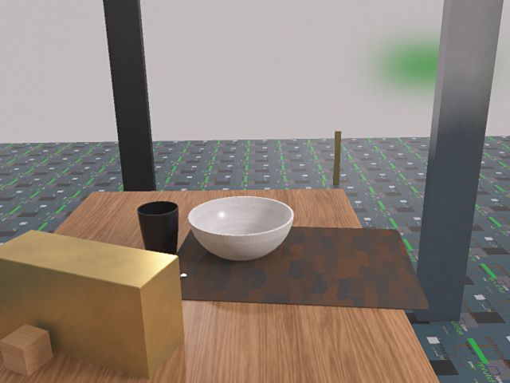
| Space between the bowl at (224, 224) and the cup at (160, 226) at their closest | 0.015 metres |
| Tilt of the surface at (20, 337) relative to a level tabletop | 0 deg |
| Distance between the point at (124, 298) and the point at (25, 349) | 0.124 metres |
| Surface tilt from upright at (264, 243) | 22 deg |
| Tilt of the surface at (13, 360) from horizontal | 90 deg |
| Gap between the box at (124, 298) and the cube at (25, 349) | 0.005 metres |
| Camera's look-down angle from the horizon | 19 deg |
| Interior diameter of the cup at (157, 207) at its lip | 0.060 metres |
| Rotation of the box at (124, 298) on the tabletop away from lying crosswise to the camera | 22 deg |
